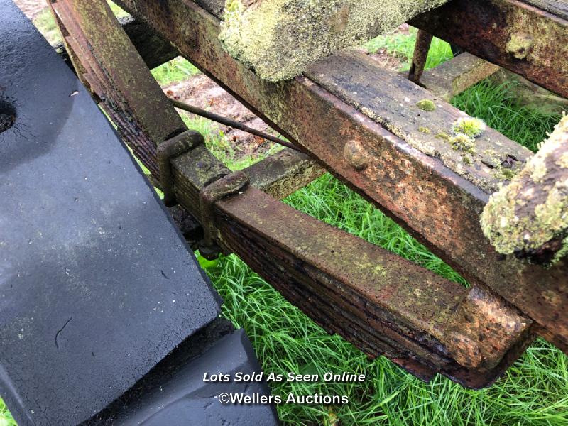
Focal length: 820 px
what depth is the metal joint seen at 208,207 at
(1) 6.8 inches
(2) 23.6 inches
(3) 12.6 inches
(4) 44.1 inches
4
